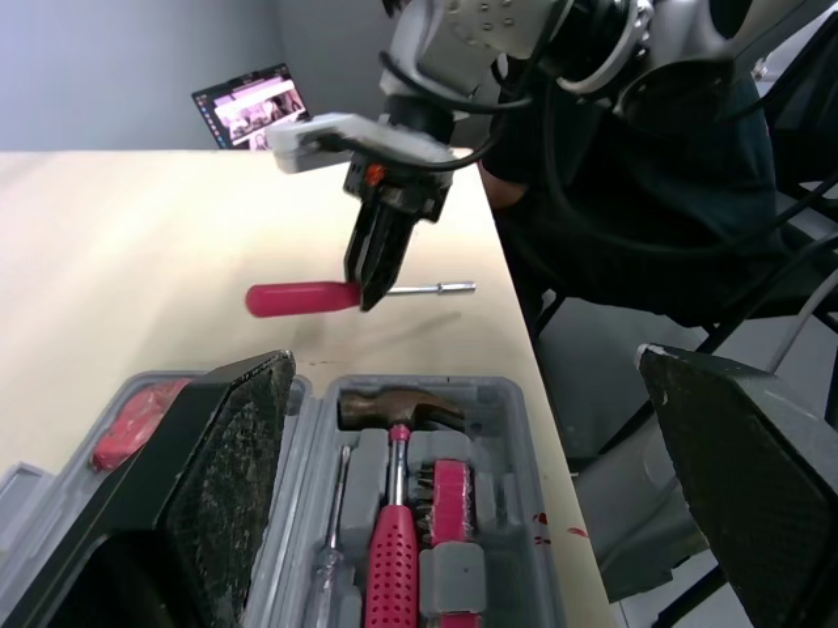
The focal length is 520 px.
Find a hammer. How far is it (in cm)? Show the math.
Position in the image: (402, 406)
Edge pixels: (339, 409), (461, 410)
Span in the image = √((461 - 339)² + (410 - 409)²) = 122 px
Physical span ≈ 7.1 cm
Depth = focal length · physical span / span in the image = 520 · 7.1 / 122 = 30.3 cm
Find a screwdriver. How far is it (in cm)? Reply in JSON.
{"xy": [269, 300], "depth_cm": 33.2}
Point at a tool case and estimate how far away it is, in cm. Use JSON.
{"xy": [187, 504], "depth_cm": 5.9}
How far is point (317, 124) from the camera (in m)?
0.265
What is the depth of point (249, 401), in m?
0.079
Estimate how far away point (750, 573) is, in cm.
7.1
